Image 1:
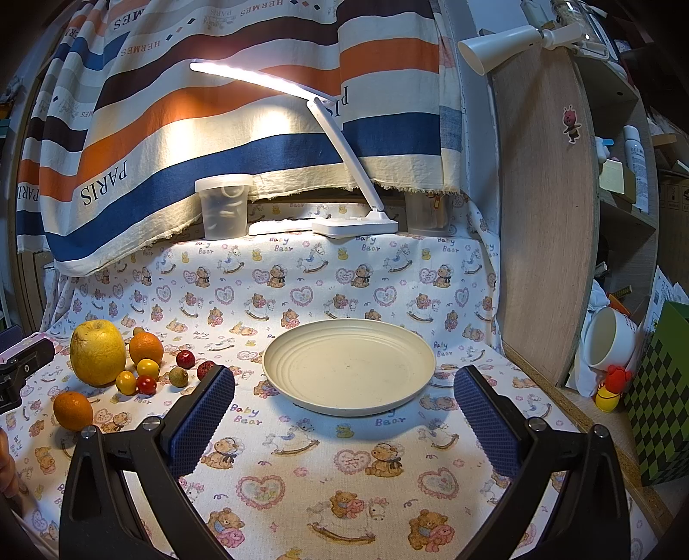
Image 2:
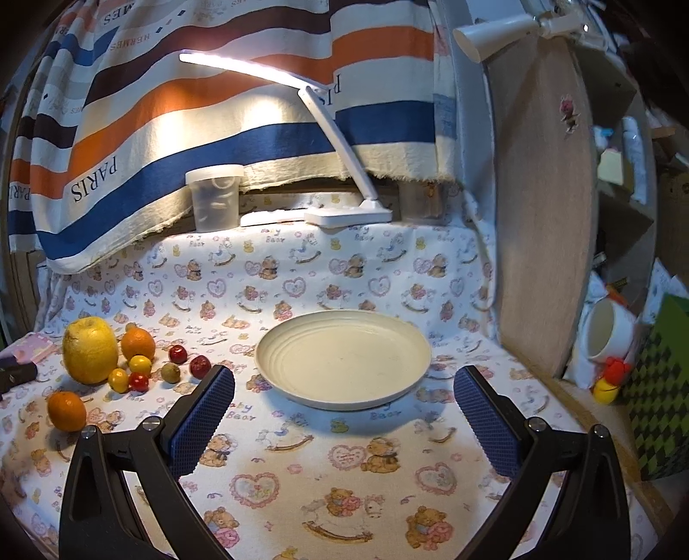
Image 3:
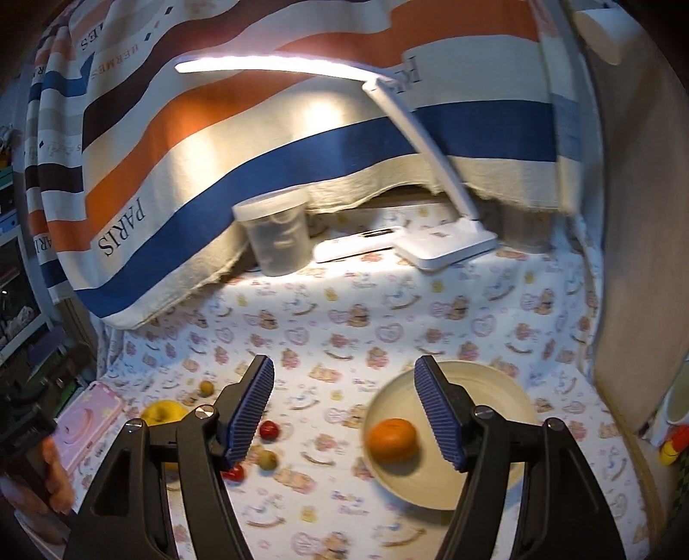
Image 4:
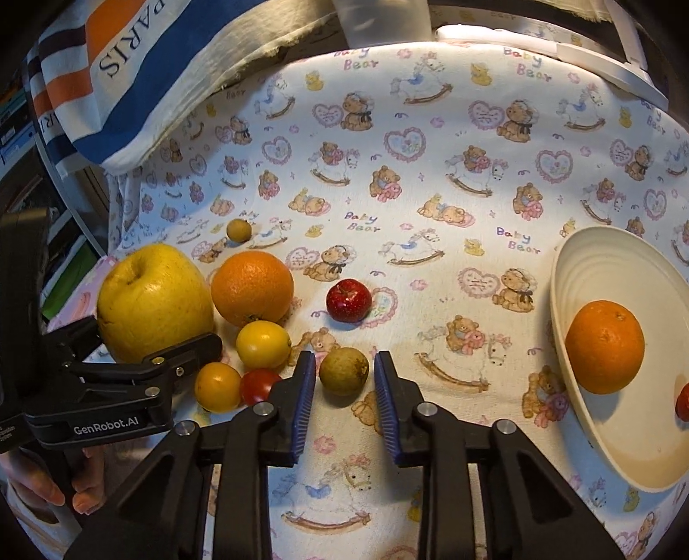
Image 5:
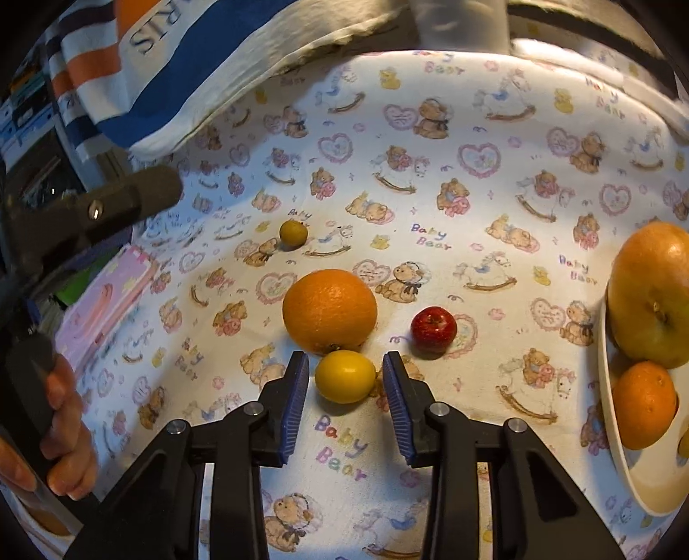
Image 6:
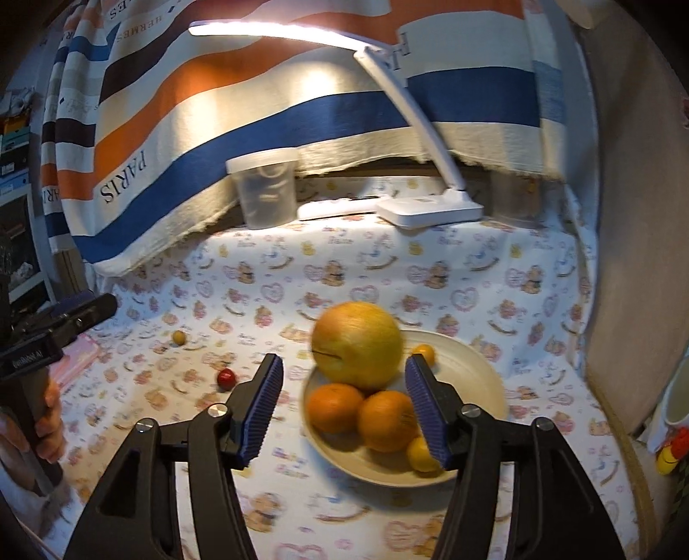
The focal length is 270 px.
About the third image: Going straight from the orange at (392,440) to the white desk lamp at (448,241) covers 233 mm.
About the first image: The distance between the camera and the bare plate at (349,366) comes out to 303 mm.
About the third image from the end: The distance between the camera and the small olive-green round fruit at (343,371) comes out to 117 mm.
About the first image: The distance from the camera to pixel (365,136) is 353 mm.
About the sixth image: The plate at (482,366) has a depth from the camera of 245 mm.
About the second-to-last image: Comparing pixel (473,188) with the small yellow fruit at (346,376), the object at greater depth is pixel (473,188).
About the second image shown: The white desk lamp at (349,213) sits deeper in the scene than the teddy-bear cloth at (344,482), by 230 mm.
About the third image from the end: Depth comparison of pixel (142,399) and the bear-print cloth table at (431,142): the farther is the bear-print cloth table at (431,142).
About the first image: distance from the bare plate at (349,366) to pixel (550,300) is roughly 277 mm
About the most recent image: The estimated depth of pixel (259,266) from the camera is 354 mm.
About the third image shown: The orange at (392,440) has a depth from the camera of 214 mm.
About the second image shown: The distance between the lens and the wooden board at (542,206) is 262 mm.
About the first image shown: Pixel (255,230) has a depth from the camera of 426 mm.
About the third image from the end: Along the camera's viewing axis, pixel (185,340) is 128 mm out.
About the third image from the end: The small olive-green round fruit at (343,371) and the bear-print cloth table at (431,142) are 187 mm apart.
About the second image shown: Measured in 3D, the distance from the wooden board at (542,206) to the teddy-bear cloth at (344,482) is 374 mm.
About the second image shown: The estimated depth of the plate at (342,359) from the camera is 298 mm.
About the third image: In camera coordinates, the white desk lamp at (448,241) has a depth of 303 mm.
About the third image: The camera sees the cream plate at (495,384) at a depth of 268 mm.
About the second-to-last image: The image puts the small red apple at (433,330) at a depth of 134 mm.
